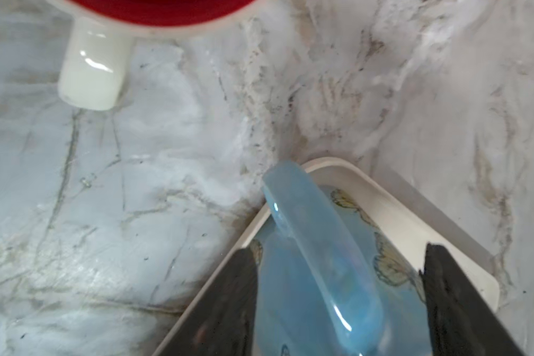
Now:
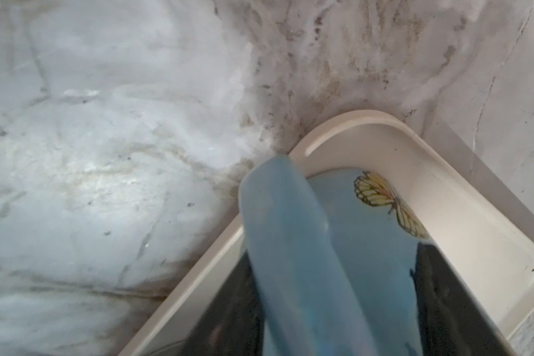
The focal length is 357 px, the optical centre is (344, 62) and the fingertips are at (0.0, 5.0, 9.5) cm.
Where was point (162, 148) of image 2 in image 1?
[187, 192]
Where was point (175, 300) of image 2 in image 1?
[188, 311]
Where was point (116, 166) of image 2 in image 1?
[156, 207]
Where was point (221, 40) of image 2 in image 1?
[228, 116]
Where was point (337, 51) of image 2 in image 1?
[304, 118]
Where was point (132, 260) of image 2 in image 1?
[161, 281]
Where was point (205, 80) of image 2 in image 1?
[217, 143]
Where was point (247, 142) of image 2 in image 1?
[244, 186]
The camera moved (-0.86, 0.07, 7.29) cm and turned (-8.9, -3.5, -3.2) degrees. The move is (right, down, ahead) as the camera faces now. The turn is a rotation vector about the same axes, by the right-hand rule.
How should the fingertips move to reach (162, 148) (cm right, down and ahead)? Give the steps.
Match in image 1: (187, 192)
Lens distortion: small
Corrected for the turn = (187, 192) rotated by (8.9, 3.5, 3.2) degrees = (213, 122)
Parallax in x = 213 - 162 = 51 px
Pixels from centre = 213 - 344 = -131 px
Depth = (focal length * move right - pixels from centre * move ahead) / parallax = (357 * (-0.86) - (-131) * 7.29) / 51 = (-307.02 - (-954.99)) / 51 = 647.97 / 51 = 12.7 cm
Right of the camera ~ -6.5 cm
Down from the camera ~ 2.8 cm
From the fingertips = (right, down, depth) - fingertips = (-6.5, 2.8, 12.7) - (0.0, 5.0, 9.5) = (-6.5, -2.2, 3.2) cm
Is that point where the fingertips would close? no
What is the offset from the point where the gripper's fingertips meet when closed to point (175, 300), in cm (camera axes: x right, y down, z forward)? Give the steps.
Match in image 1: (188, 311)
Lens distortion: small
Corrected for the turn = (188, 311) rotated by (8.9, 3.5, 3.2) degrees = (215, 224)
Parallax in y = 224 - 300 = -76 px
Pixels from centre = 224 - 62 = 162 px
Depth = (focal length * move down - pixels from centre * move ahead) / parallax = (357 * 0.07 - 162 * 7.29) / (-76) = (24.99 - 1180.98) / (-76) = -1155.99 / (-76) = 15.2 cm
Right of the camera ~ -7.2 cm
Down from the camera ~ 9.4 cm
From the fingertips = (right, down, depth) - fingertips = (-7.2, 9.4, 15.2) - (0.0, 5.0, 9.5) = (-7.2, 4.4, 5.7) cm
Is that point where the fingertips would close? no
